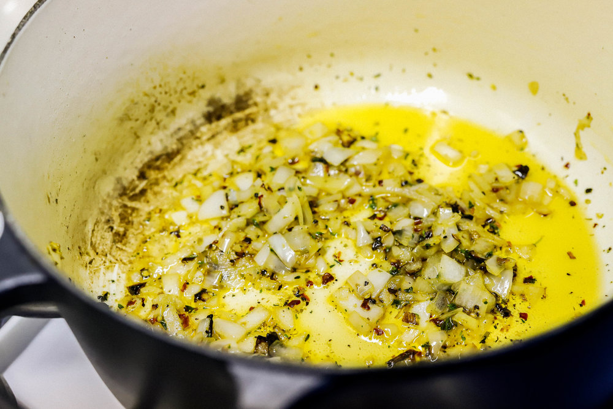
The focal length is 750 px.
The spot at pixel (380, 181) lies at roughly 0.307 meters from the camera.
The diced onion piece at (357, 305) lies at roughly 0.270 meters from the camera.
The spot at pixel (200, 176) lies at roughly 0.319 meters from the camera.
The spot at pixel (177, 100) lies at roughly 0.325 meters from the camera.
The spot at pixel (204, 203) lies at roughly 0.302 meters from the camera.
